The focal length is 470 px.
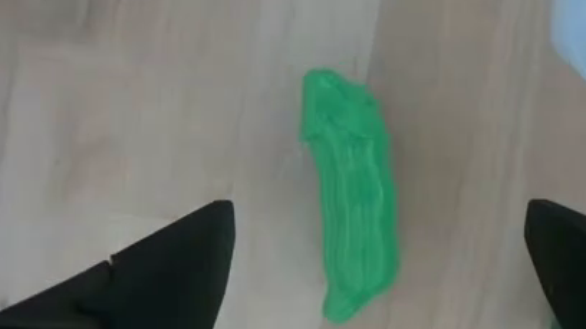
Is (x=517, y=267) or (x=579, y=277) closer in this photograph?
(x=579, y=277)

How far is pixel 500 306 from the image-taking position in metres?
0.190

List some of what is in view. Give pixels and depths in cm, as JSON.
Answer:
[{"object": "wooden table", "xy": [138, 96], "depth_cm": 19.4}, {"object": "pod", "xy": [351, 193], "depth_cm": 17.9}]

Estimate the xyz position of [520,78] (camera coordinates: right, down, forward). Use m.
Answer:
(0.092, -0.035, 0.178)

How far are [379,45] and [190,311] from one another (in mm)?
132

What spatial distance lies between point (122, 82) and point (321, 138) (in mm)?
84

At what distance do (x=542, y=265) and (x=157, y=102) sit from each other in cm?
15.3

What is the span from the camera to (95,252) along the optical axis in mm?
205

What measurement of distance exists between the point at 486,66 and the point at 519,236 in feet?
0.235

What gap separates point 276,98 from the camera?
0.189 m

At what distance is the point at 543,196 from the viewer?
0.183m

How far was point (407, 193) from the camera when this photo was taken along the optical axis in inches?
7.41

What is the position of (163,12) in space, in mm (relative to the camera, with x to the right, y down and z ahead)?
(-51, -61, 189)

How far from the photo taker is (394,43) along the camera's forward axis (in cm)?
18.1

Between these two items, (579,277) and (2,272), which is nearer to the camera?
(579,277)

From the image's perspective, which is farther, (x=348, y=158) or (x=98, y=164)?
(x=98, y=164)

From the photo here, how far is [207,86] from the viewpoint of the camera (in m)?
0.191

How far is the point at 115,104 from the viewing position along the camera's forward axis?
196 mm
